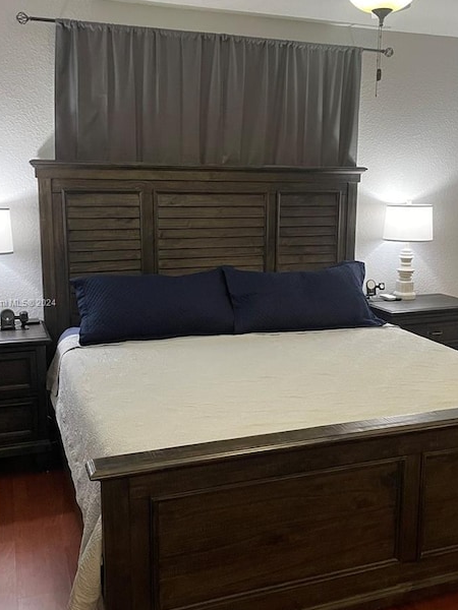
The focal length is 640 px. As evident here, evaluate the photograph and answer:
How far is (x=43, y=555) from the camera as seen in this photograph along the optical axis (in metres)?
2.60

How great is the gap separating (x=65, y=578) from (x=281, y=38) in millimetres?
3161

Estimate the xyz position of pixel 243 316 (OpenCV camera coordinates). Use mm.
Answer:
(80, 63, 3437)

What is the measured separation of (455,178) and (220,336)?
7.34ft

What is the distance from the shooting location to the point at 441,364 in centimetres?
285

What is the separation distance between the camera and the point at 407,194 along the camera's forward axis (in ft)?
14.2

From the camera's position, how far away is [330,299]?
11.7ft

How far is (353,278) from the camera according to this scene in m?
3.75

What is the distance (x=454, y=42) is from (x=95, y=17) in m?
2.38

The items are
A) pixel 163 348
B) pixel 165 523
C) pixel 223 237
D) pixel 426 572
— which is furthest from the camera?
pixel 223 237

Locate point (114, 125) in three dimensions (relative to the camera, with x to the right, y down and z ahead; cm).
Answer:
(-64, -101, 360)

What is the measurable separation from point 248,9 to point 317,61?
54cm

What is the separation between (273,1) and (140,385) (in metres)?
2.25

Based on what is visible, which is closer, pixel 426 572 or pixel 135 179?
pixel 426 572

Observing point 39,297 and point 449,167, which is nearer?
point 39,297

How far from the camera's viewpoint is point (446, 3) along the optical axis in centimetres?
346

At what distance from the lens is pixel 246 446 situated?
6.13 feet

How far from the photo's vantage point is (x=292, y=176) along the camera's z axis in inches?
153

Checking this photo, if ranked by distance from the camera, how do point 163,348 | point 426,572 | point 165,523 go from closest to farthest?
point 165,523
point 426,572
point 163,348

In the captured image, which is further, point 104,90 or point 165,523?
point 104,90

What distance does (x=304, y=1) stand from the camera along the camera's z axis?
3434mm

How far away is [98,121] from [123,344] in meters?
1.29

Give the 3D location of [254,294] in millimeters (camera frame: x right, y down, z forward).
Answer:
(143, -58, 3491)
